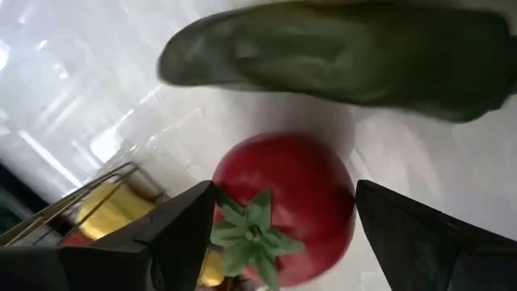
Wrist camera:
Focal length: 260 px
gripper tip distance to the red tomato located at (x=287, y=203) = 1.6 cm
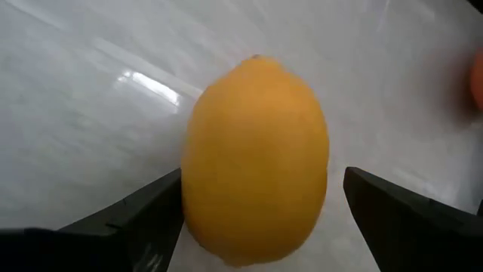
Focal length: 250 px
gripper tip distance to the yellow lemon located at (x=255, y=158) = 3.4 cm
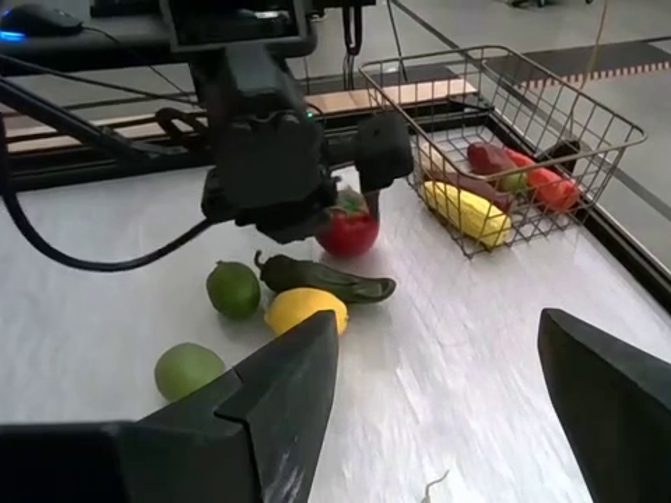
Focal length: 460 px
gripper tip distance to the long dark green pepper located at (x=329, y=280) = 32.1 cm
